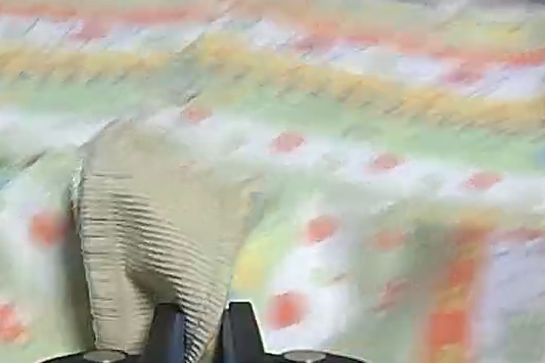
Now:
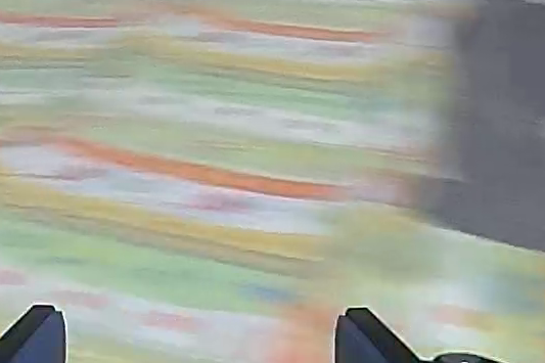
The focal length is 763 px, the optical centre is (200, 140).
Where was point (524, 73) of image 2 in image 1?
out of view
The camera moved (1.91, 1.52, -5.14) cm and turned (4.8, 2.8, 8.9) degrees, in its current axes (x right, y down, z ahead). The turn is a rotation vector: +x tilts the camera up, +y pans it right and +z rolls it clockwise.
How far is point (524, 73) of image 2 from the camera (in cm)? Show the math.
Match in image 1: out of view, so can't triangulate
Depth ≈ 34.4 cm
